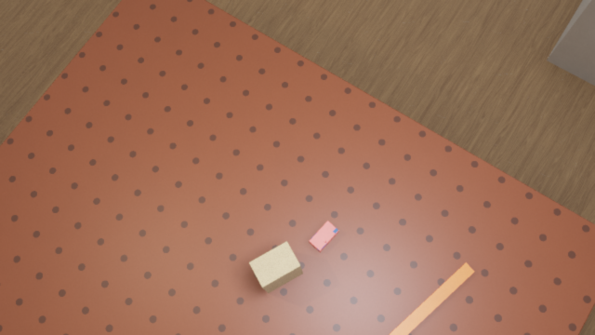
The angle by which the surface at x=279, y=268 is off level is 0°.
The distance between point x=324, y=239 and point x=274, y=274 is 13.5 centimetres.
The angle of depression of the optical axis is 73°.
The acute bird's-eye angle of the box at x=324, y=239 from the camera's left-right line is 47°.
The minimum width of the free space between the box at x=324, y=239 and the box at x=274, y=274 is 3.6 centimetres.
